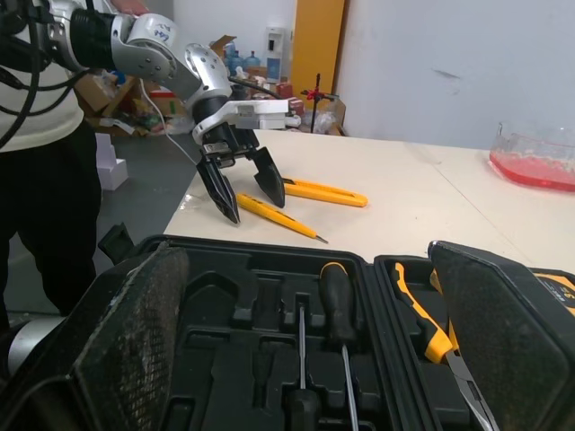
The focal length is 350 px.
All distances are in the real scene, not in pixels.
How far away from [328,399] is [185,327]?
0.355ft

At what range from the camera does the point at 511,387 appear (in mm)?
65

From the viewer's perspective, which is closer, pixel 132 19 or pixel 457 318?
pixel 457 318

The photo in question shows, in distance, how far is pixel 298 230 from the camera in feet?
1.28

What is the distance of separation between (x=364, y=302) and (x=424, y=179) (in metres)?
0.38

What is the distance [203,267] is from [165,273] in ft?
0.70

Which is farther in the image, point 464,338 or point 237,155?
point 237,155

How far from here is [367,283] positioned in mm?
278

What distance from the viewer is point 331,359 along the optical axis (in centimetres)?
21.9

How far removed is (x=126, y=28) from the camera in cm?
33.9

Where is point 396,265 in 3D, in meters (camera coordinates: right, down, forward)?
(0.093, 0.042, 0.300)

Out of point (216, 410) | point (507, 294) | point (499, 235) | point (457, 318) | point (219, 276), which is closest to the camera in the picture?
point (507, 294)

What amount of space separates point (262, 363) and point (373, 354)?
70mm

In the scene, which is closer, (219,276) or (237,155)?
(219,276)

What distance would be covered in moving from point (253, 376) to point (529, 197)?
0.54 meters

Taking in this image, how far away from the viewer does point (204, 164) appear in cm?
38.7

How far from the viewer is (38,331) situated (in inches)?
10.45

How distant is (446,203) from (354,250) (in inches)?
8.23

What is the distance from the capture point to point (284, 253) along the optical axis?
30.7 cm

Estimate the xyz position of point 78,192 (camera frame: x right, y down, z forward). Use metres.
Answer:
(-0.421, -0.049, 0.709)

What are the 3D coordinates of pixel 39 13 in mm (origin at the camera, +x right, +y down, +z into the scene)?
(-211, -173, 300)

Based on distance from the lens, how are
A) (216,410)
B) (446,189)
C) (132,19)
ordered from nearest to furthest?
(216,410) < (132,19) < (446,189)

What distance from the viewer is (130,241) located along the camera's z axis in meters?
0.29
